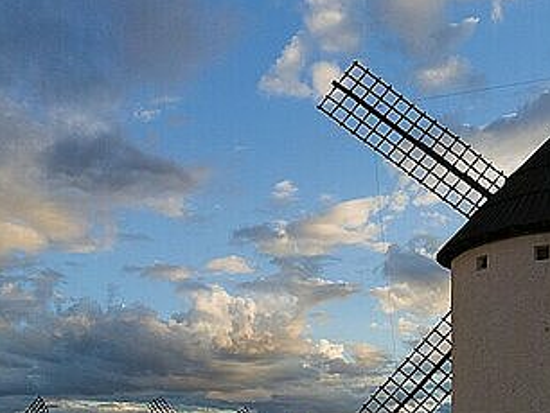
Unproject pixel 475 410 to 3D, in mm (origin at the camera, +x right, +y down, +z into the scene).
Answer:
(4057, 4129, 19734)

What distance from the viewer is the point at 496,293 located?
19399 mm

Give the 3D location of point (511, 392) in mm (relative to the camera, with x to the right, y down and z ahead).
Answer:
(4576, 3601, 18869)

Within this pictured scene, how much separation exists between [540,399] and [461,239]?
366 centimetres

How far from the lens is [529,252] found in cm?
1895

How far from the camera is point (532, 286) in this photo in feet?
61.7

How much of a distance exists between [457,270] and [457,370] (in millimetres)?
2139

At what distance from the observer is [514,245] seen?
62.9ft

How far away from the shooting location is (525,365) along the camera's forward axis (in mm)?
18676

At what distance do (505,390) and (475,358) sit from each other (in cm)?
106

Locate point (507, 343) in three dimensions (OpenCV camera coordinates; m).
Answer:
(4.54, 2.68, 19.02)

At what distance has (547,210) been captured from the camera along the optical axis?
61.5 feet

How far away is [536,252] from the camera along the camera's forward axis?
18890mm

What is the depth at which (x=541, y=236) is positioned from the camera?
18824 mm

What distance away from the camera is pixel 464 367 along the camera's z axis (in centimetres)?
2021

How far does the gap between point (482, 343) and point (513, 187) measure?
3401mm
